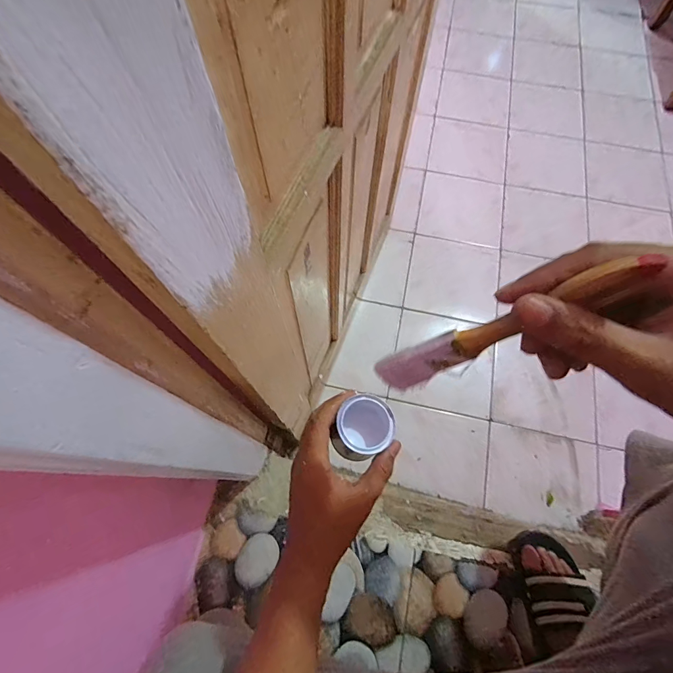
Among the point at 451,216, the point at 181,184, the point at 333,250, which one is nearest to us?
the point at 181,184

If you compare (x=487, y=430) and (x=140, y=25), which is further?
(x=487, y=430)

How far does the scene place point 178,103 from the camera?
162mm

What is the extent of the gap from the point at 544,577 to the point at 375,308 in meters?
0.783

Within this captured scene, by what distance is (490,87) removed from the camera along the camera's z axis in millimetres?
1569

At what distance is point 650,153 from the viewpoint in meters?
1.475

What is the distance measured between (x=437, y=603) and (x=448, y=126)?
1.528 metres

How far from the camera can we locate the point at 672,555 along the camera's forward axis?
37.5 centimetres

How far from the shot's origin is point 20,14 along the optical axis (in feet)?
0.324

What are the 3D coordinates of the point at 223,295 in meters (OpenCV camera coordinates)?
(-0.082, -0.030, 0.267)

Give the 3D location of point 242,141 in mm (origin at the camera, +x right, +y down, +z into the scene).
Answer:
(-62, -128, 242)

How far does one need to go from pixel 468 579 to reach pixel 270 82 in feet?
2.478

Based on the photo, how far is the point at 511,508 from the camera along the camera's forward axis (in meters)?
0.988

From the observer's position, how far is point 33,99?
4.30 inches

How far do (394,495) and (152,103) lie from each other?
72.5 centimetres

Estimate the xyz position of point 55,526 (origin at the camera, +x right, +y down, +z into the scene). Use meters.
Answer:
(-0.328, 0.222, 0.431)

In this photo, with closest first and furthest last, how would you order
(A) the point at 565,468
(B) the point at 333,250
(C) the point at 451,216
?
(B) the point at 333,250 → (A) the point at 565,468 → (C) the point at 451,216

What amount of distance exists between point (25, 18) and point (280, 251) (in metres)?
0.266

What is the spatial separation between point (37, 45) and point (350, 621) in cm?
76.0

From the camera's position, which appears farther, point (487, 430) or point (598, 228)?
point (598, 228)

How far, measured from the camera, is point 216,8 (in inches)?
7.06

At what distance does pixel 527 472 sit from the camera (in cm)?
100.3
